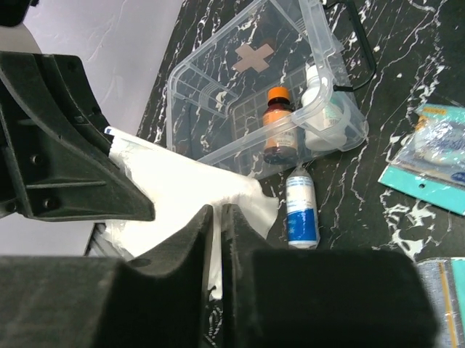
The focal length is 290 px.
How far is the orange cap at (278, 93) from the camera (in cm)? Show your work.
True size ~ 2.7 cm
Edges: (268, 93), (288, 93)
Size in pixels = 288 - 268 = 20 px
Depth = focal length * true size / size in pixels = 290 * 2.7 / 20 = 39.1 cm
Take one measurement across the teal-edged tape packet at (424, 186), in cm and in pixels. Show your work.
True size ~ 2.2 cm
Edges: (420, 199), (428, 178)
Size in pixels = sqrt((428 - 420)**2 + (199 - 178)**2) = 22 px
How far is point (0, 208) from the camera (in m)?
0.170
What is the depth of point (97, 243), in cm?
71.8
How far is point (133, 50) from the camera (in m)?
0.662
